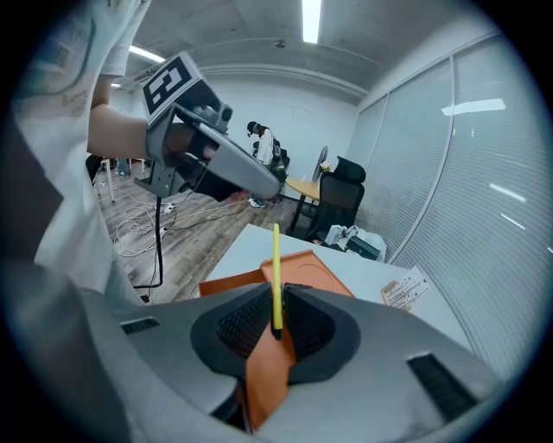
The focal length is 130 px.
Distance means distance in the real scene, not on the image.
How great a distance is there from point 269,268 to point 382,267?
51.2cm

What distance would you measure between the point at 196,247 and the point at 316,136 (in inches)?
117.42

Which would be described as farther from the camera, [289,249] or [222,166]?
[289,249]

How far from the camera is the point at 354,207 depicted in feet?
3.547

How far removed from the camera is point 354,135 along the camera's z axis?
2.131 meters

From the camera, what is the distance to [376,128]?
1.350 meters

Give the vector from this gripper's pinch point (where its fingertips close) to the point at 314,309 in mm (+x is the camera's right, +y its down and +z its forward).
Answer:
(29, -1, -42)

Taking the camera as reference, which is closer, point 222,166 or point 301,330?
point 301,330

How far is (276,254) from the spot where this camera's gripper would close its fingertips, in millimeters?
27

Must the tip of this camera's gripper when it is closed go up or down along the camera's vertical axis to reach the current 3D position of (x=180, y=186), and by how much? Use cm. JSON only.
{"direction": "up", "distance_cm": 8.8}

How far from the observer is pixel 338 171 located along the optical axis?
926mm

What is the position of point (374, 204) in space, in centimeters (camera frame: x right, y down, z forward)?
(106.8, -15.1, 121.4)

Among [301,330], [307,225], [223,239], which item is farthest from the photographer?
[307,225]

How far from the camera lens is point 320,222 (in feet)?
3.299

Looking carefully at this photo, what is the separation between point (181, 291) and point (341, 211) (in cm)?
145.4

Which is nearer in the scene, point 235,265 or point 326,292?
point 326,292

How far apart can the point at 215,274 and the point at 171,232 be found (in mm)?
1461

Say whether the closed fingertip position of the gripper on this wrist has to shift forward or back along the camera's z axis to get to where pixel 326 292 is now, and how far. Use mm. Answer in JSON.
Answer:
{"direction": "back", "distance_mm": 28}

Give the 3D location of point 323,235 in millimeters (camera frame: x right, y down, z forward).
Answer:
(306, 112, 808)

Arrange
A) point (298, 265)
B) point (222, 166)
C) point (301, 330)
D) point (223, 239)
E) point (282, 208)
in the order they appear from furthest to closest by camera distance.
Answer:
point (282, 208)
point (223, 239)
point (298, 265)
point (222, 166)
point (301, 330)

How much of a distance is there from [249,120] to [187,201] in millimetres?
2292

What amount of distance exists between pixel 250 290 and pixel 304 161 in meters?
3.053

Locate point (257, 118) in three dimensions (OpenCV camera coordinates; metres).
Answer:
(-0.427, -2.311, 2.575)

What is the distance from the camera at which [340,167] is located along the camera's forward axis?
2.999ft

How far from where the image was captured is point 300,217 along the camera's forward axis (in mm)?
2576

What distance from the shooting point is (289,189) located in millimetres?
3190

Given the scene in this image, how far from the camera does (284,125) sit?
2.533 m
